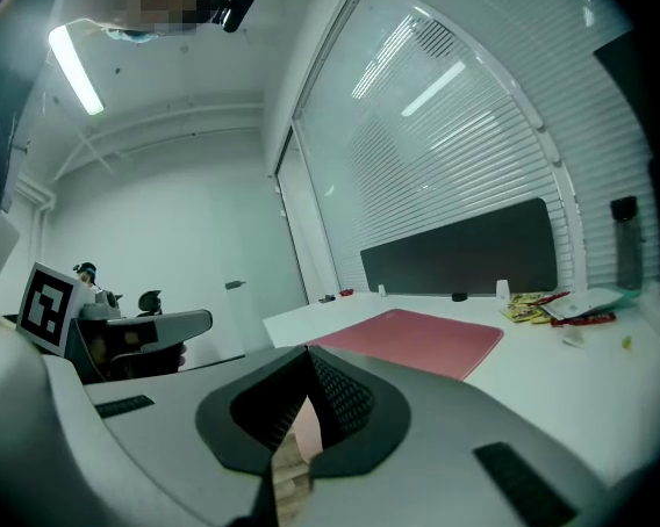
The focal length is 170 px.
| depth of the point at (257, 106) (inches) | 72.4 |
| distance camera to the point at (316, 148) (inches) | 45.2 |
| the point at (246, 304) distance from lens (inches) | 71.3 |
